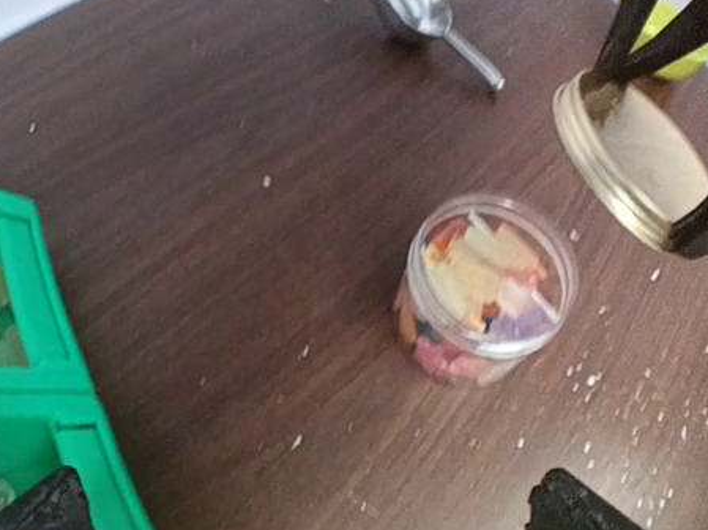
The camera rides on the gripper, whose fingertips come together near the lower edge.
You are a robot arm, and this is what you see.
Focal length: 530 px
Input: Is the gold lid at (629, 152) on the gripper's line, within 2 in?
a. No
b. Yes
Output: a
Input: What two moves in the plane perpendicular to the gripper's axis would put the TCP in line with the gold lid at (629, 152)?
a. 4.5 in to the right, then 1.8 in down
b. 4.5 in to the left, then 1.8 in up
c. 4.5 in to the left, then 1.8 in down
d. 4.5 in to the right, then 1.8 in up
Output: d
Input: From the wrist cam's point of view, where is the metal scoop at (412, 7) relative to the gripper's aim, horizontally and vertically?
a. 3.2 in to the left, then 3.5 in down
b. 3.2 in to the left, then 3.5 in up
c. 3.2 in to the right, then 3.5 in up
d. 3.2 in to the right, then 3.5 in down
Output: c
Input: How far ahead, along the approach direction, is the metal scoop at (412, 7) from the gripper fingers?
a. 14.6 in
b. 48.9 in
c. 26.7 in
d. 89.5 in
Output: a
